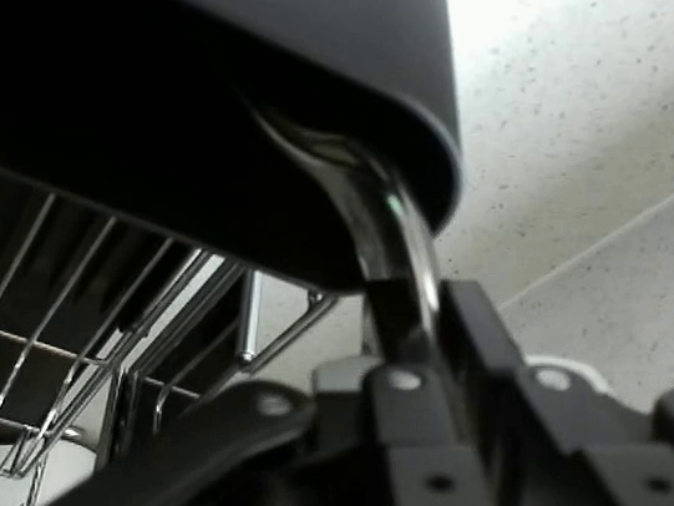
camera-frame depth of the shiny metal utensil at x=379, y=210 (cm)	17
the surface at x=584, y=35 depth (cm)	39
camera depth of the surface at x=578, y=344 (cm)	49
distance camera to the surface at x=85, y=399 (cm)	47
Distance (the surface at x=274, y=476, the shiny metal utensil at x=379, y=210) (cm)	7
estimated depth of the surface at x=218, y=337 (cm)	43
